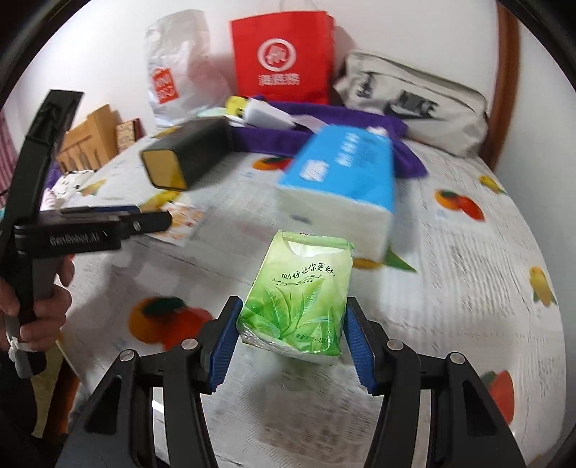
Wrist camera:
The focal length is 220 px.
Give the 3D distance separating the surface at (321, 192) and the fruit-print bed seen at (450, 252). Measure in mm. A rough figure will do. Answer in JSON. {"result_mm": 144}
Which one is more in the foreground, the green tissue pack seen at (298, 299) or the fruit-print bed seen at (450, 252)? Answer in JSON. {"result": "green tissue pack"}
80 millimetres — is the blue tissue box seen at (342, 176) closer than that to the camera? Answer in JSON. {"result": false}
What is the distance between the camera and the surface at (218, 270) (mm)? A rough figure will do. Answer in JSON. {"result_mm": 171}
The surface at (136, 200) — depth (mm)? A rough figure will do. Answer in JSON. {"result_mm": 252}
So how far away from us is the surface at (376, 104) in this picture (mm)? A rough figure will do. Answer in JSON. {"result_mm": 369}
How far away from the viewer does the surface at (202, 121) sit (mm)? A rough figure will do. Answer in JSON. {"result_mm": 271}
